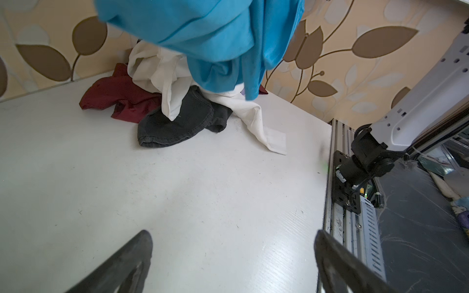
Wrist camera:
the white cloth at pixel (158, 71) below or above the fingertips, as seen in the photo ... above
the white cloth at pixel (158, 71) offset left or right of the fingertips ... left: 157 mm
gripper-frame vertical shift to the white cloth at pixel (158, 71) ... up: 63 mm
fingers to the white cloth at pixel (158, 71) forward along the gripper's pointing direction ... 321 mm
